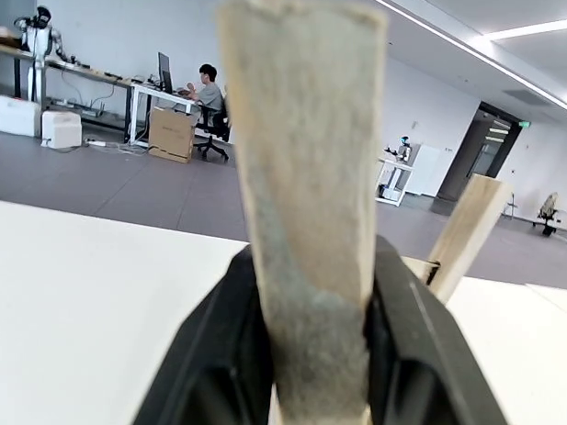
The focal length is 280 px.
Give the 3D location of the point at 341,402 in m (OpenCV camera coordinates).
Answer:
(0.014, 0.045, 0.063)

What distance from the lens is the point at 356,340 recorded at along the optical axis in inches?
2.27

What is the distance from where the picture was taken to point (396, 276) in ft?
0.201

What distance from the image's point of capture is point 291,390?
0.064m

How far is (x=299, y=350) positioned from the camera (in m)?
0.060

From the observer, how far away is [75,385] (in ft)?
0.708

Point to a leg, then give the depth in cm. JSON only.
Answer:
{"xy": [305, 224], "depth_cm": 5.4}

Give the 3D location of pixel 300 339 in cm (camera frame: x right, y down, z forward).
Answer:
(0.4, 2.8, 5.9)

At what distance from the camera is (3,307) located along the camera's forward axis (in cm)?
26.0

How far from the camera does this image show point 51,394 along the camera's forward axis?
0.205 meters

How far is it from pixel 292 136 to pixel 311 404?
62mm

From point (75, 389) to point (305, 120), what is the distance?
0.900 feet

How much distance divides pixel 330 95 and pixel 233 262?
4.5 cm

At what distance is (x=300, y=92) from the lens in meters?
0.051
